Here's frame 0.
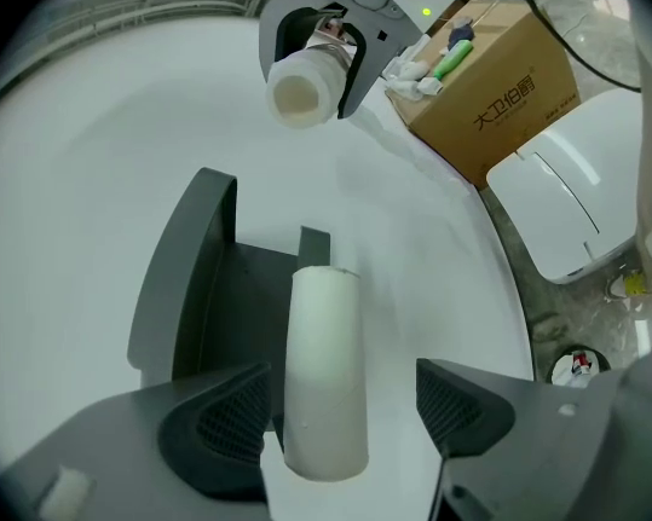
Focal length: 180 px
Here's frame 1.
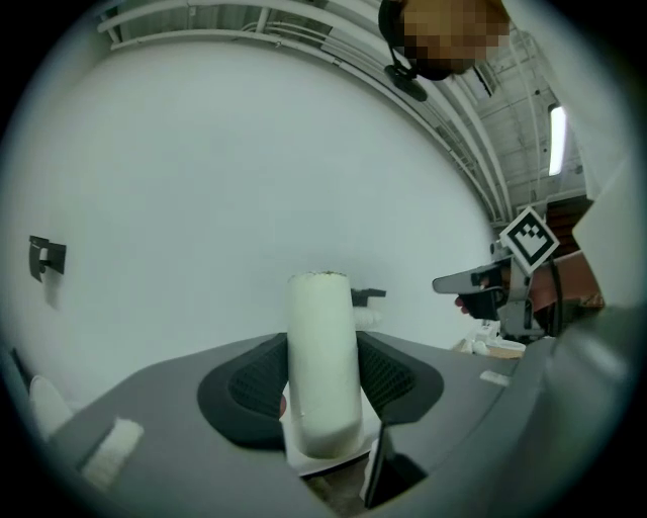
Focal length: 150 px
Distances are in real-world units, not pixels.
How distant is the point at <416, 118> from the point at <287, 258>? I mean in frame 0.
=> 34.1 inches.
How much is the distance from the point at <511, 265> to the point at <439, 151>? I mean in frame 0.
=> 26.6 inches.
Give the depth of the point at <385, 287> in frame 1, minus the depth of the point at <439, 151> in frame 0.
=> -5.5 inches.
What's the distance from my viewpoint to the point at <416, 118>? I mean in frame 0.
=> 24.6 inches.
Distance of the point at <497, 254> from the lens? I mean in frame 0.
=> 23.0 inches.
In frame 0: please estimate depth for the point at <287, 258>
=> 7.6 inches.
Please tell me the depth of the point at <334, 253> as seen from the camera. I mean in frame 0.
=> 8.5 inches.
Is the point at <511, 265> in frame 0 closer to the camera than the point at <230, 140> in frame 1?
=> No.
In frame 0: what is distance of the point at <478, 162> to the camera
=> 28.5 inches.
